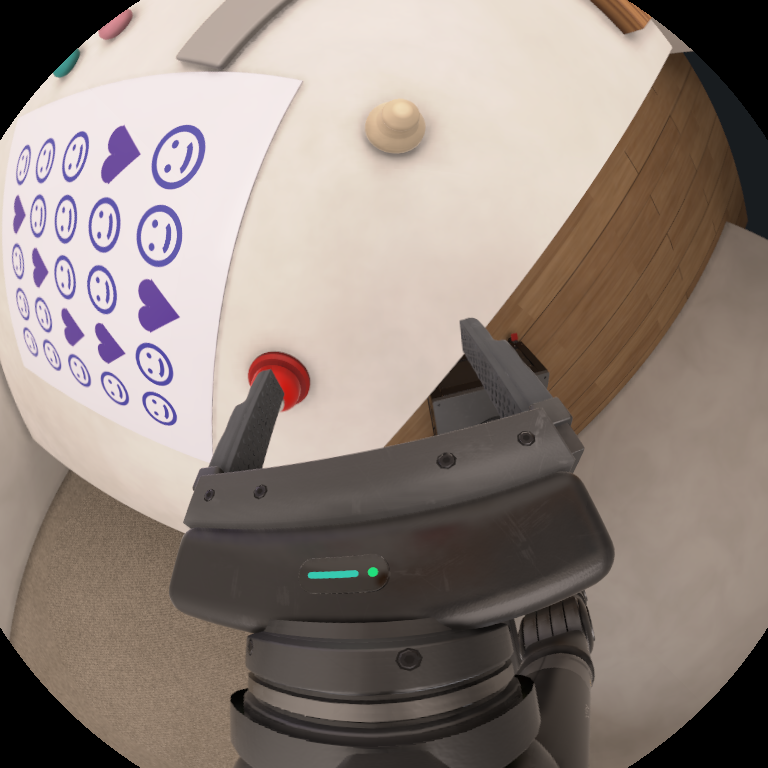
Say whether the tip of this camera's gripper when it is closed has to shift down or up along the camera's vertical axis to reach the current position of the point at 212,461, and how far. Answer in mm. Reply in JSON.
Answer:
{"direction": "down", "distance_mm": 48}

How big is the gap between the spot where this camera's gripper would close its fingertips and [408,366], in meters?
0.175

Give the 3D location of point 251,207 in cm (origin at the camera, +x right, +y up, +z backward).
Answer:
(-12.6, 16.8, -20.1)

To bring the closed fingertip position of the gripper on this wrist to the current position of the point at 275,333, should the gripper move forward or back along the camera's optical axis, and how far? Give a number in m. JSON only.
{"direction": "forward", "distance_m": 0.131}

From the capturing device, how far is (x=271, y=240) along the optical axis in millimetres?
224

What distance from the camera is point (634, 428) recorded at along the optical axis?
1226mm

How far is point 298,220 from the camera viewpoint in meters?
0.216

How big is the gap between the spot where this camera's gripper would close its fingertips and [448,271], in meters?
0.163

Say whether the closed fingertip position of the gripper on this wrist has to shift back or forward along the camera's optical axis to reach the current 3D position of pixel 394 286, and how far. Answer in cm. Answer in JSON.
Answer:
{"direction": "forward", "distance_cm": 11.1}

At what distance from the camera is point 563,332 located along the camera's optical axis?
112.3cm

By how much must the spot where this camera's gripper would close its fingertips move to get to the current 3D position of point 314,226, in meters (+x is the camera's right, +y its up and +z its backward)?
(-0.054, 0.133, -0.068)

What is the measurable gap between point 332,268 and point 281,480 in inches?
9.00

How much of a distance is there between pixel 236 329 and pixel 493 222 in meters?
0.298

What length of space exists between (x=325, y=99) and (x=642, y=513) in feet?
6.673

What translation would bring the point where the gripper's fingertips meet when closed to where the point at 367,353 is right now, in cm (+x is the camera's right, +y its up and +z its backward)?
(-0.8, 2.0, -15.6)

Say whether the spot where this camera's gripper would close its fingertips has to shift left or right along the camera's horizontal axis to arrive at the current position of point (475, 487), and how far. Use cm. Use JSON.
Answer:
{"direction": "right", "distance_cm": 3.0}

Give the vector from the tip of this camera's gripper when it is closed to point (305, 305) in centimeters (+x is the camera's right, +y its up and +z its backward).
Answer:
(-7.1, 6.7, -11.5)

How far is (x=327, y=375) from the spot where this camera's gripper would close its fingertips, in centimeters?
17.9

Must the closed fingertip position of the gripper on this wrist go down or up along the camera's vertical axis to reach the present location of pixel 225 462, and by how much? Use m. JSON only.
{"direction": "down", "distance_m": 0.047}

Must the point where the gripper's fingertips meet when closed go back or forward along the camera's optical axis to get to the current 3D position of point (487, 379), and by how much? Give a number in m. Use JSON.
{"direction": "back", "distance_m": 0.039}
